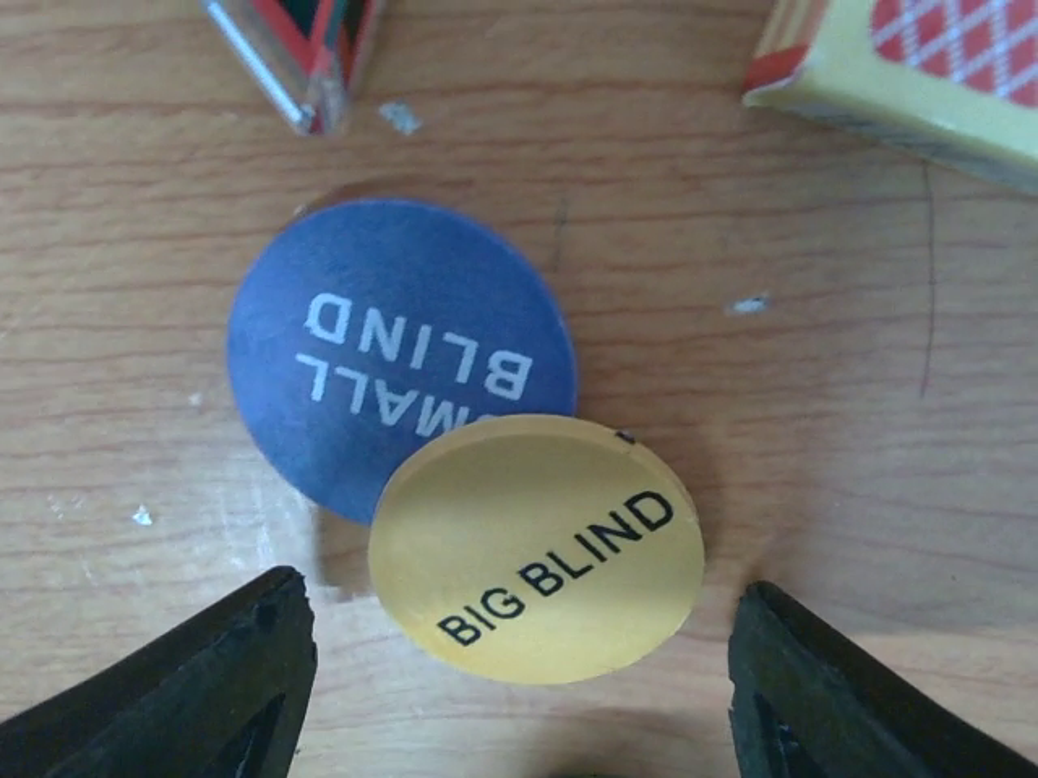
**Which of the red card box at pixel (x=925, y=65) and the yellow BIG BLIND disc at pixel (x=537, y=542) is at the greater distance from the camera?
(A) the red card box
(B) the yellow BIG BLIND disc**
(B)

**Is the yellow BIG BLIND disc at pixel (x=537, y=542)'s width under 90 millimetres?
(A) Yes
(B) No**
(A)

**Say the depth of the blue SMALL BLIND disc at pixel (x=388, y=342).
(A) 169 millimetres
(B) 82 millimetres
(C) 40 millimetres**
(B)

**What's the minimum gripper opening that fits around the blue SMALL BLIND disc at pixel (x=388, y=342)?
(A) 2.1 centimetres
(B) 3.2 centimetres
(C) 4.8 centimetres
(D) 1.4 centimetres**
(B)

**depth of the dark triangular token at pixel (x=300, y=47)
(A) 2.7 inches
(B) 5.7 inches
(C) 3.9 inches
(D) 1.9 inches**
(A)

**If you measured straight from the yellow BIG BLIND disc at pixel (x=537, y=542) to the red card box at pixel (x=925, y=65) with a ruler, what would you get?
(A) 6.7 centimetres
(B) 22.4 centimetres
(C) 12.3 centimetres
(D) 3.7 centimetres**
(A)

